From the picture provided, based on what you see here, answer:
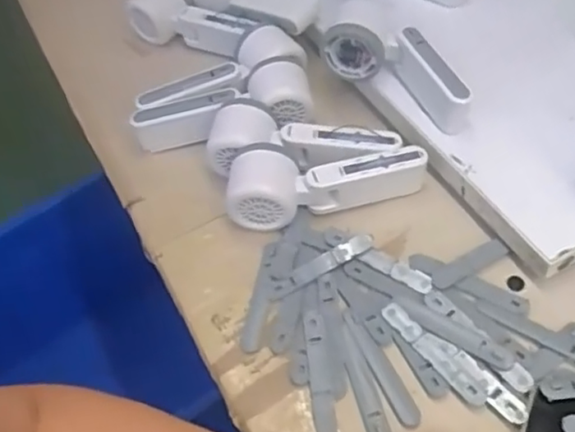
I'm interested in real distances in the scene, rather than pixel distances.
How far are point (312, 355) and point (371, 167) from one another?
16.0cm

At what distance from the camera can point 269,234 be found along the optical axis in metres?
0.51

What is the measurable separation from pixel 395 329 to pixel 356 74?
243mm

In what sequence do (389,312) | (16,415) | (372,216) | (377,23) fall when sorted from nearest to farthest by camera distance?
1. (16,415)
2. (389,312)
3. (372,216)
4. (377,23)

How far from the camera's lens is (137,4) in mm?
641

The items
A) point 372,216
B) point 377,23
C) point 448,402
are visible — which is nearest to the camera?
point 448,402

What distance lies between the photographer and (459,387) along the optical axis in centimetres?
40.9

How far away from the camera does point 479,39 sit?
0.62 metres

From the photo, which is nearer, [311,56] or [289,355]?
[289,355]

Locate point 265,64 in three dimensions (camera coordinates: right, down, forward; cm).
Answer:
(-2.0, -14.1, 55.7)

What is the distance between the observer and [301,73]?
21.90 inches

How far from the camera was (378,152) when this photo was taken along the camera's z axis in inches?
19.71

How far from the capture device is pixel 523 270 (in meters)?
0.46

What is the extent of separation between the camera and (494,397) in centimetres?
40.2

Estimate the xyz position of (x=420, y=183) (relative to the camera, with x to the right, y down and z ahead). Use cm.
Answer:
(11.5, -2.8, 51.5)

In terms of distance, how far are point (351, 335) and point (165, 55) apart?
1.328ft

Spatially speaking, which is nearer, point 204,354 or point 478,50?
point 204,354

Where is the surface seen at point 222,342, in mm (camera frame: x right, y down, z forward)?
(-49, 95, 459)

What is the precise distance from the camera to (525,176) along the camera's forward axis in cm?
65.1

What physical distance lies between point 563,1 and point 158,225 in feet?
1.54

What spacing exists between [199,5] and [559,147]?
0.42 meters

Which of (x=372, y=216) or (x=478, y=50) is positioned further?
(x=478, y=50)

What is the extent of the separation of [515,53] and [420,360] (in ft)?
1.21
